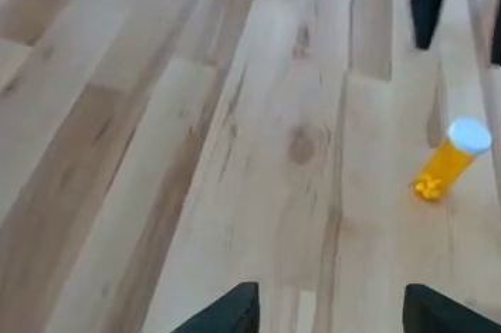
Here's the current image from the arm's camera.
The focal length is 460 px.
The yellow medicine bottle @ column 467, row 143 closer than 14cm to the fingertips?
No
